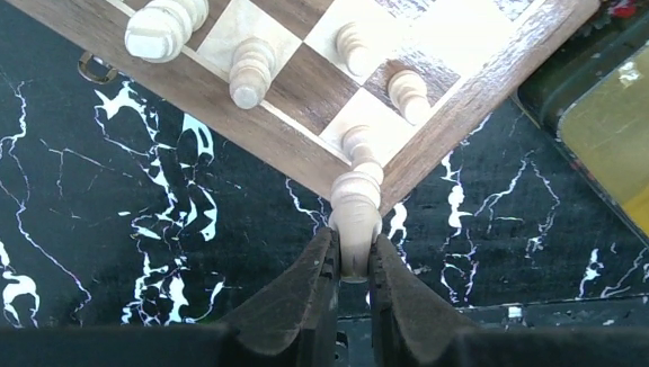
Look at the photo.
Determine whether pixel (252, 324) is positioned farther from the camera than pixel (101, 223). True or false?
False
Determine whether pixel (541, 229) is positioned farther from the camera than pixel (637, 229). True or false?
True
Determine whether pixel (514, 234) is positioned farther from the camera than pixel (640, 17). True or false?
True
